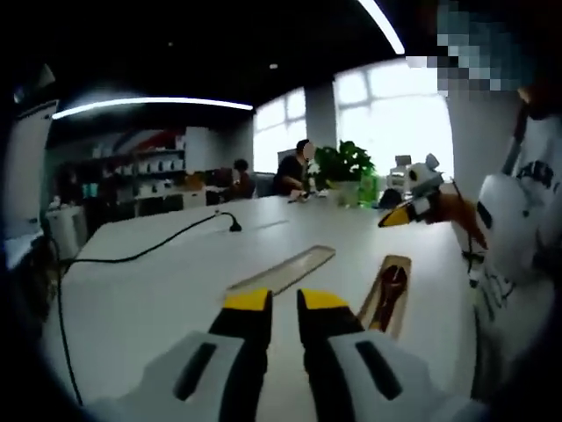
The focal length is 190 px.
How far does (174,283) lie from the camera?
247 millimetres

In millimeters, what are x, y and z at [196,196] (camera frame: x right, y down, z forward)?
(-1378, -190, 2570)

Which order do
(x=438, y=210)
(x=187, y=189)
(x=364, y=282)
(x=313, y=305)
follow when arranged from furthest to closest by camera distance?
(x=187, y=189)
(x=438, y=210)
(x=364, y=282)
(x=313, y=305)

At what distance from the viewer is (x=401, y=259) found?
0.874 ft

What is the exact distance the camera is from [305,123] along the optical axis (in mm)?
3165

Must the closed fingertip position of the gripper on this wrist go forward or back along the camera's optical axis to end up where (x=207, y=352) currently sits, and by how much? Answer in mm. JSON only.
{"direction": "back", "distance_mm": 77}

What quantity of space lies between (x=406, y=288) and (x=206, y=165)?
5.355 m

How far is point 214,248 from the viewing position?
1.350 ft

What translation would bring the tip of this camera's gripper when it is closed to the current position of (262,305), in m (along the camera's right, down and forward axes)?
(-0.011, 0.002, -0.034)

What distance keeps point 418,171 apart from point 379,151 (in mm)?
2354

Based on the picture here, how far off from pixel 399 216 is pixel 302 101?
351.8 centimetres

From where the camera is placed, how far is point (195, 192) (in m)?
2.595

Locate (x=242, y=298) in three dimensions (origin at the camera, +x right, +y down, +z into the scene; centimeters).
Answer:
(-2.5, 5.2, 9.6)

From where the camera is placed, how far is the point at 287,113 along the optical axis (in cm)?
343.2

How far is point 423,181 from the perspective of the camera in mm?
287

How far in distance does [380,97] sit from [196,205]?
3206 mm

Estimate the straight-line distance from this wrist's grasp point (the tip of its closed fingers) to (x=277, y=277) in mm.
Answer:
174

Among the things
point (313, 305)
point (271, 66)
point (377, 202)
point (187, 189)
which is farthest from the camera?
point (187, 189)

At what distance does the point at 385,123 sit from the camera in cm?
212.1

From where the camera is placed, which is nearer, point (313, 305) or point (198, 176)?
point (313, 305)

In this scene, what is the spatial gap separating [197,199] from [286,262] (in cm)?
264.3

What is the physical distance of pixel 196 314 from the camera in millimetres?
186

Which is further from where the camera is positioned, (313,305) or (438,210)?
(438,210)

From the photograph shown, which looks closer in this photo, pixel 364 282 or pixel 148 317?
pixel 148 317

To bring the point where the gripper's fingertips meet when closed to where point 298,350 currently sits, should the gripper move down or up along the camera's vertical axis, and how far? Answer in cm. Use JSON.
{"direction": "down", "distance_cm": 8.8}

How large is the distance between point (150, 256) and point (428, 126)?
277.8 centimetres

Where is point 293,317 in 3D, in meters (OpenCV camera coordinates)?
(0.009, 0.130, 0.192)
